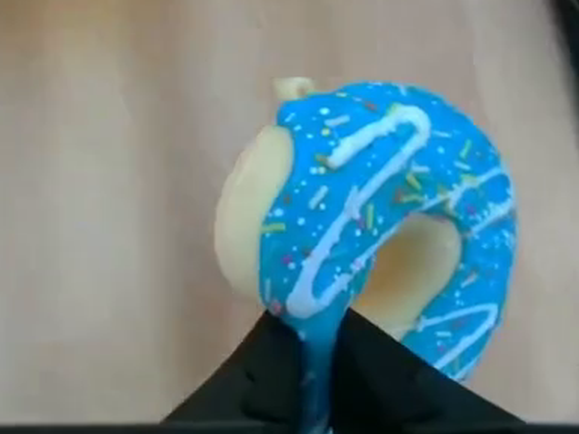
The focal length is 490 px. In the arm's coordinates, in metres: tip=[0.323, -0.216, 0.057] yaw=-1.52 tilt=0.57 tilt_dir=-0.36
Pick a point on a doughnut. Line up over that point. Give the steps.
Doughnut: pixel (368, 222)
Where the gripper would land: (245, 317)
Error right in the picture: about 0.004 m
Error up in the picture: about 0.018 m
Picture right, in the arm's axes = (cos(yaw), sin(yaw)) = (cos(-1.52), sin(-1.52)) = (0.051, -0.999)
Picture up, in the arm's axes = (-sin(yaw), cos(yaw)) = (0.999, 0.051)
Move = error right * picture right + error up * picture up = 0.004 * (0.051, -0.999) + 0.018 * (0.999, 0.051) = (0.018, -0.003) m
Target = tip + move = (0.323, -0.216) + (0.018, -0.003) = (0.341, -0.219) m
Length of the move = sqrt(0.018^2 + (-0.003)^2) = 0.018 m
Lined up before moving (within 0.02 m)? 0.018 < 0.02, so yes
